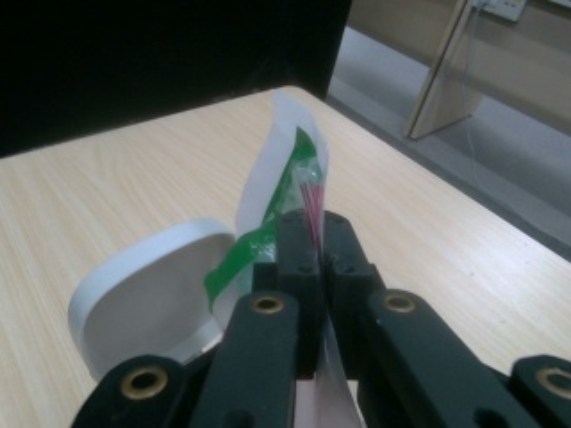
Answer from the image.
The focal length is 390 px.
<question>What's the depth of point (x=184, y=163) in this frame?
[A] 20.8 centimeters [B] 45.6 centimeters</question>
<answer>[B] 45.6 centimeters</answer>
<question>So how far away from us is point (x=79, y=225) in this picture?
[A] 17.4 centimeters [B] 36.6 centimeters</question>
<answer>[B] 36.6 centimeters</answer>
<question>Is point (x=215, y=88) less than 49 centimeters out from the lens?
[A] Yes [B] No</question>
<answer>[B] No</answer>
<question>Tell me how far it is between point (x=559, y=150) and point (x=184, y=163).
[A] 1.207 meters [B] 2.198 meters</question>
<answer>[B] 2.198 meters</answer>
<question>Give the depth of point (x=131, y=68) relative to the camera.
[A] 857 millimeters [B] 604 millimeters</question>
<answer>[A] 857 millimeters</answer>
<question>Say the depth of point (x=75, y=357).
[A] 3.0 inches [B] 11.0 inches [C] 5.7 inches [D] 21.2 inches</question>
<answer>[B] 11.0 inches</answer>
